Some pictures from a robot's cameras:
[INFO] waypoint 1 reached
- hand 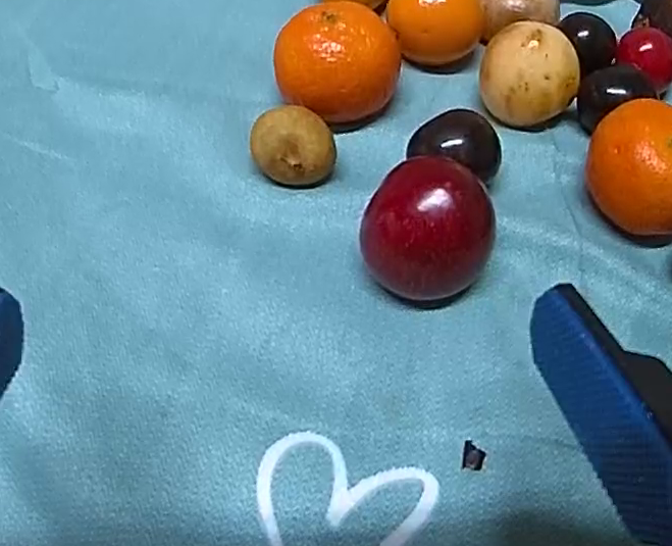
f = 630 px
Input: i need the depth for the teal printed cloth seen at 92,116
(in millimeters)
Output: ~225 millimeters
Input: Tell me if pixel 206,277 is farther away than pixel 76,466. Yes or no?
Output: yes
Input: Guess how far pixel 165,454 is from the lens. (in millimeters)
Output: ~154 millimeters
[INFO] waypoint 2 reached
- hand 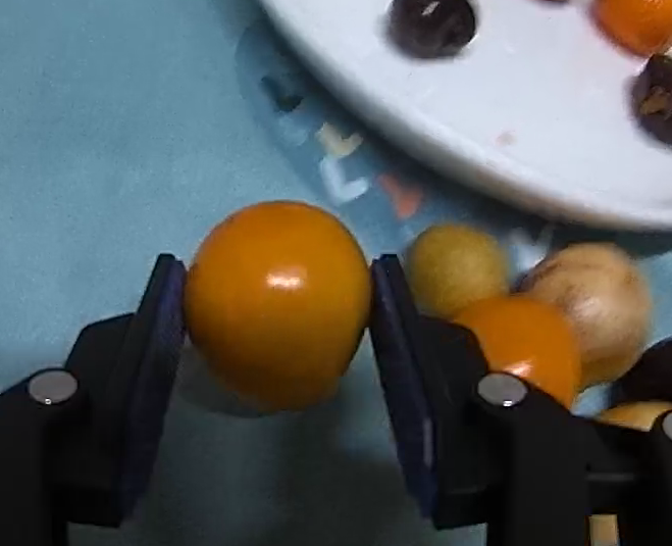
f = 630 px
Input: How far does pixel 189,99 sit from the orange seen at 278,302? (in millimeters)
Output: ~101 millimeters
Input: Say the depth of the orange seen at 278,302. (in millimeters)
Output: ~103 millimeters
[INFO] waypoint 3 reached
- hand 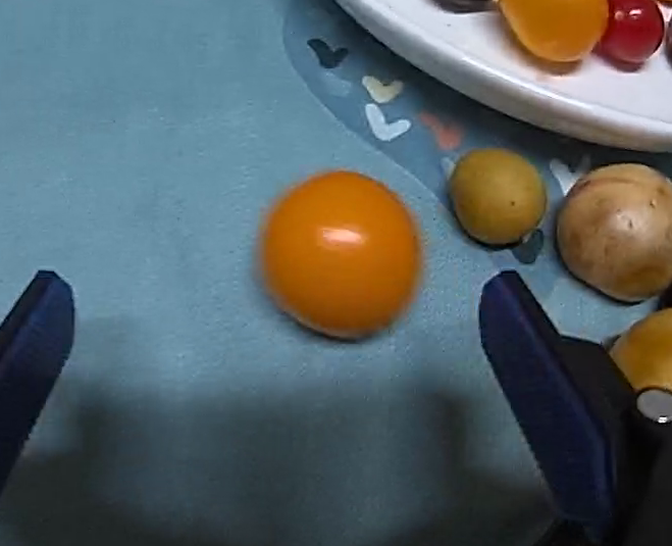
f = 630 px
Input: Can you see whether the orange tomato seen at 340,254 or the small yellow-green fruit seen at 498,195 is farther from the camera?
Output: the small yellow-green fruit
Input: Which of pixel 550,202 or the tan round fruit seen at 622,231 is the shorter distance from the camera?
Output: the tan round fruit seen at 622,231
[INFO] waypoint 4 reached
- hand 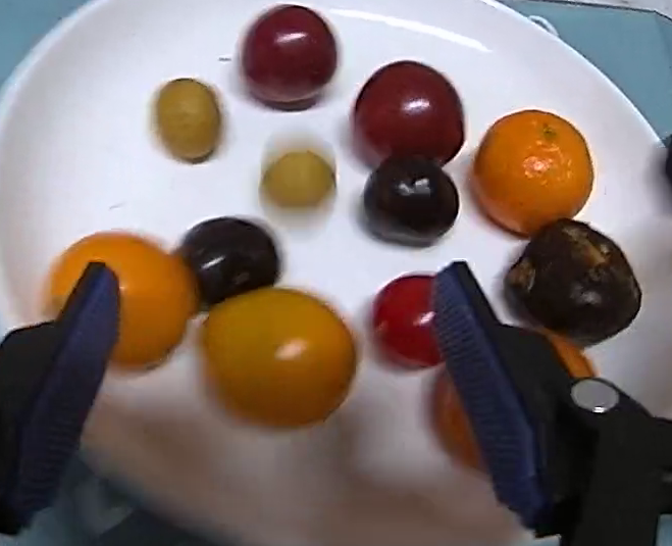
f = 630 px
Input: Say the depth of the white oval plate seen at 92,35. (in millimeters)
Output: ~208 millimeters
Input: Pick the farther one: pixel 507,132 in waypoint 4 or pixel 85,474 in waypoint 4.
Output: pixel 507,132 in waypoint 4
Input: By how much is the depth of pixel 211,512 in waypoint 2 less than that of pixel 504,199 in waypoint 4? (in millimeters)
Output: 85 millimeters
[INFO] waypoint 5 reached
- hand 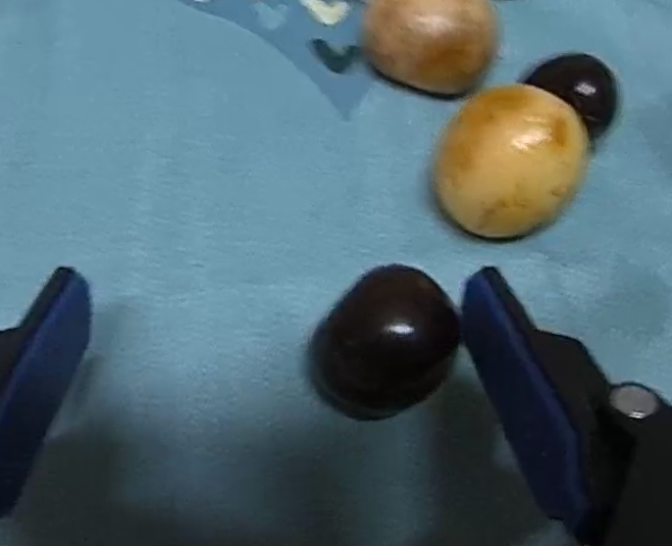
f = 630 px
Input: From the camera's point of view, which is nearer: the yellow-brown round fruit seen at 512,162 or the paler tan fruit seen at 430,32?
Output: the yellow-brown round fruit
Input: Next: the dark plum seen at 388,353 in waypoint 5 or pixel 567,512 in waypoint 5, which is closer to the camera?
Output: pixel 567,512 in waypoint 5
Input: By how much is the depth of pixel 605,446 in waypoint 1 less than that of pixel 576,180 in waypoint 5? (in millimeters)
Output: 55 millimeters
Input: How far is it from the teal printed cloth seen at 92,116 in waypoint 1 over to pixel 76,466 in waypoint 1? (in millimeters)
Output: ~138 millimeters
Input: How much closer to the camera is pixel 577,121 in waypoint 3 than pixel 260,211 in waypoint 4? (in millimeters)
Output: 51 millimeters
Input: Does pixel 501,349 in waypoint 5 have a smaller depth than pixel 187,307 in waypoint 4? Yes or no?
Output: yes
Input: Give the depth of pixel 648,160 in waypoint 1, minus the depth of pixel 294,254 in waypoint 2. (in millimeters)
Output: 67 millimeters
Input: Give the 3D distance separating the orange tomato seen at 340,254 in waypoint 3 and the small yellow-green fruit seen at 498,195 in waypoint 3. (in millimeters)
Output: ~53 millimeters
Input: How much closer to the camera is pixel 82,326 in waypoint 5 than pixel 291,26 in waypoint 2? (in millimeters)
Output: 56 millimeters
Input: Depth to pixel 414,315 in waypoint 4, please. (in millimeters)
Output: ~176 millimeters
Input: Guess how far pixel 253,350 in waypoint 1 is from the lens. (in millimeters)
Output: ~173 millimeters
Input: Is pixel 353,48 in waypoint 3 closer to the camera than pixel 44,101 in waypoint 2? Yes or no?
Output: no
